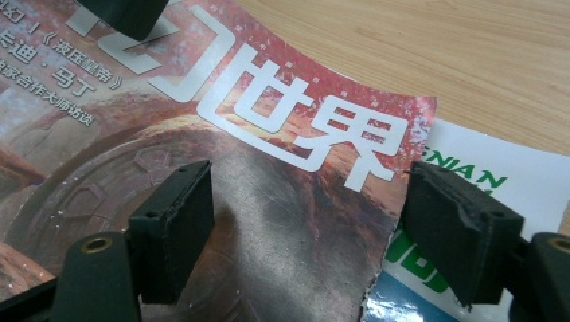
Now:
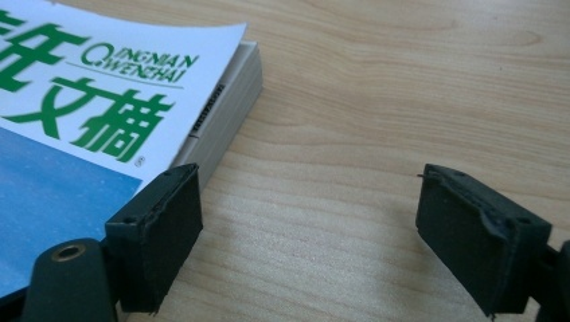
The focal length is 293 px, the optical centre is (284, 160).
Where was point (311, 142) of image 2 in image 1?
out of view
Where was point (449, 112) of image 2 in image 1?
out of view
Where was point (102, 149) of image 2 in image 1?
[400, 263]
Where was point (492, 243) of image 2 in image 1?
on the gripper
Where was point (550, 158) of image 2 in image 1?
out of view
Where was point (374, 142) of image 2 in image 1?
out of view
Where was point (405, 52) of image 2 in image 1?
out of view
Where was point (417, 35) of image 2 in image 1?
out of view
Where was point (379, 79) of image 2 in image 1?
out of view
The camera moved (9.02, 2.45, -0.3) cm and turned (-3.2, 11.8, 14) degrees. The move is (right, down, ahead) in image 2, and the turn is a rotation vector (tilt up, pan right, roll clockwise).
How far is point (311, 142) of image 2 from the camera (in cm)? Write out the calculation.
In image 1: out of view, so can't triangulate
Depth by eye ≈ 12.8 cm
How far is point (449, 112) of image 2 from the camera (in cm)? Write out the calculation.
In image 1: out of view, so can't triangulate
Depth by eye ≈ 13.3 cm
